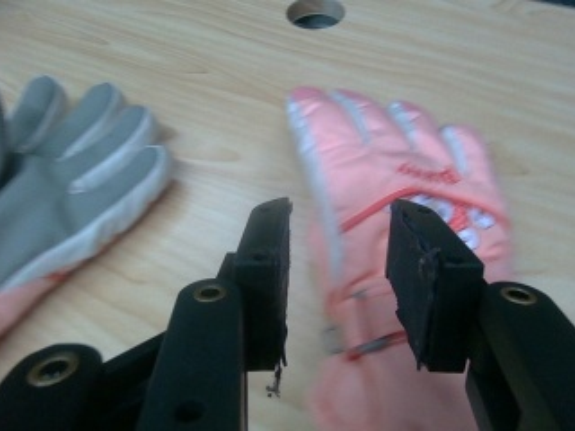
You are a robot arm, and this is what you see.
Q: Depth to the blurred pink glove located at 389,171, please. Tell me briefly.
A: Estimated at 0.175 meters.
Q: whats closer to the camera the surface at 545,131 or the surface at 511,329
Tell me briefly.
A: The surface at 511,329 is in front.
Q: Say the depth of the surface at 11,194. Tell me briefly.
A: The camera is 0.197 meters from the surface at 11,194.
Q: Measure the blurred pink glove located at 389,171 to the surface at 545,131, straight line. Tell me briefly.
A: I'd say 0.140 meters.
